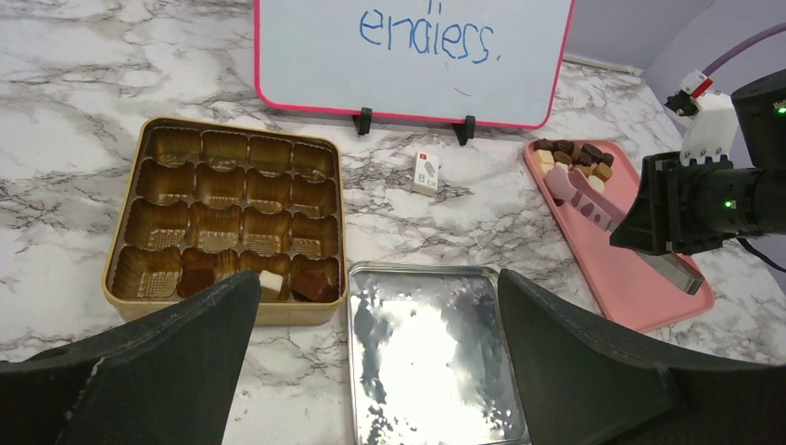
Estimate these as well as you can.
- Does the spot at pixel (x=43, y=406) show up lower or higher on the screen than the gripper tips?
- Lower
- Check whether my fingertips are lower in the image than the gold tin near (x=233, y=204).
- Yes
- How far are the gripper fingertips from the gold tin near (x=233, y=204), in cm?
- Approx. 28.8 cm
